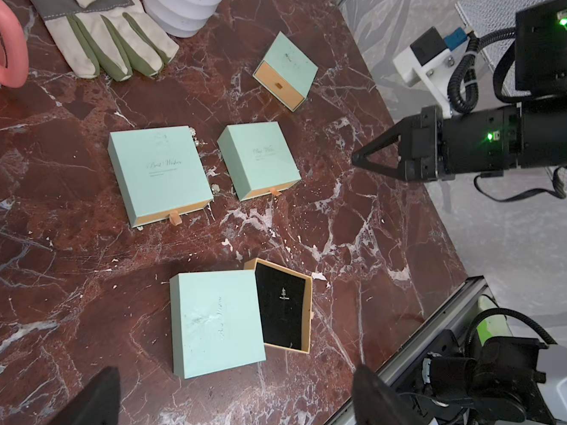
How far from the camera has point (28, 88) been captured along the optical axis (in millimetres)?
273

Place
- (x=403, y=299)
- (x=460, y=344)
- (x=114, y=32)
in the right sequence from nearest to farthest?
(x=114, y=32), (x=403, y=299), (x=460, y=344)

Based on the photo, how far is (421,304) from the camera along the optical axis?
565mm

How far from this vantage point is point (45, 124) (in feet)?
0.894

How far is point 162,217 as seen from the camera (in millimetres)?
310

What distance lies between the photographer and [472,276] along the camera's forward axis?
2.382 ft

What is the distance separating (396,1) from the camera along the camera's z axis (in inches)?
28.63

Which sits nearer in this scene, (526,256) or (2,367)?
(2,367)

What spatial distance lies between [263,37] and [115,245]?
17.69 inches

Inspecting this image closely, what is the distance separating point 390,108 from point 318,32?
251 mm

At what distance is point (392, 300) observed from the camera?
0.520m

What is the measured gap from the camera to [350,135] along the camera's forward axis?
60.7cm

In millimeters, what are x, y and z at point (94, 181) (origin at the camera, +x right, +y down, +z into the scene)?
(-208, -32, 286)

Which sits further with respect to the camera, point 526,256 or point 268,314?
point 526,256

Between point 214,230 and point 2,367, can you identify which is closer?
point 2,367

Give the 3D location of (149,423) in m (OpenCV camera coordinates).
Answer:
(-0.128, 0.189, 0.251)

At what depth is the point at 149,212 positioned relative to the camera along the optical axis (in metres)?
0.279

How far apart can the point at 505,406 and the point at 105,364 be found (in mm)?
472

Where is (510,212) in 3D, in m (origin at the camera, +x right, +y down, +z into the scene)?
(0.450, 0.002, 0.671)

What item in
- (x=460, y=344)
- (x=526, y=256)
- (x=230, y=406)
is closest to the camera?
(x=230, y=406)

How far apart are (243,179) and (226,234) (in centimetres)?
7.1

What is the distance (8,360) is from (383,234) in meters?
0.550

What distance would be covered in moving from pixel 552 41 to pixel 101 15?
1.493 feet
